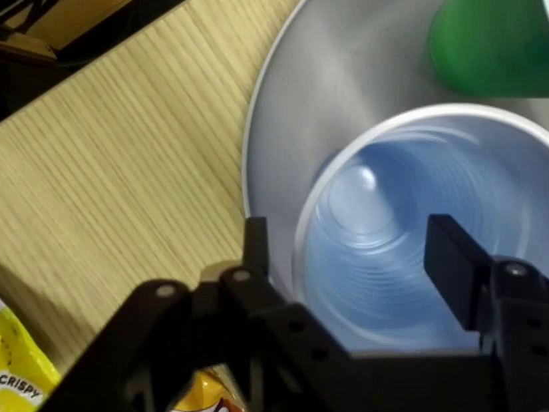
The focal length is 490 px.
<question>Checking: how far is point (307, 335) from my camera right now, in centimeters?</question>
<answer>Roughly 9.4cm from the viewpoint.</answer>
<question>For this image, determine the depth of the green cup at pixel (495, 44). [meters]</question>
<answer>About 0.190m from the camera.</answer>
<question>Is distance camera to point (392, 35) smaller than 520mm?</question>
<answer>Yes</answer>
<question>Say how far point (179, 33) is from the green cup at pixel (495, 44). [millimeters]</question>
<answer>Looks like 150mm.</answer>
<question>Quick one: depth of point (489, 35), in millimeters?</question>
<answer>192mm from the camera.</answer>
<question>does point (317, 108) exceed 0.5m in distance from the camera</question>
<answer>No</answer>
